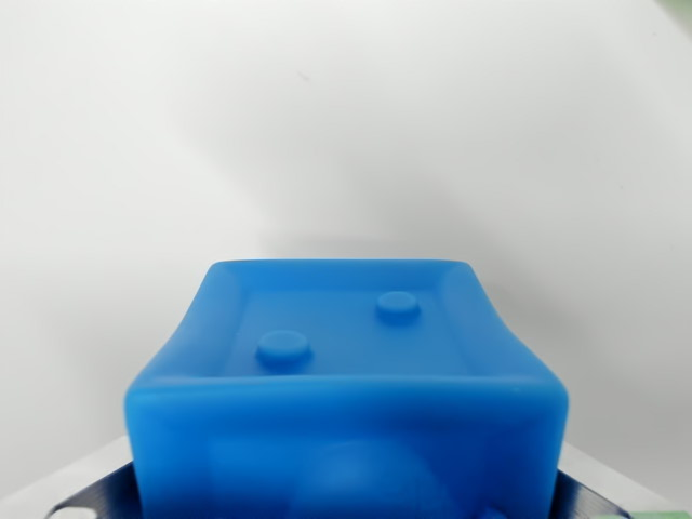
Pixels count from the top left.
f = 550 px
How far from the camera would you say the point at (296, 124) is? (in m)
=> 0.139 meters.
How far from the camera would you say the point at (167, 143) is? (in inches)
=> 5.5 inches.
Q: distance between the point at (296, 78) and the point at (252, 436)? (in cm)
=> 9.4 centimeters.
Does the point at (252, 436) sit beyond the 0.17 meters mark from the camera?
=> No.
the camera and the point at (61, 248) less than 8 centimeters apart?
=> No.
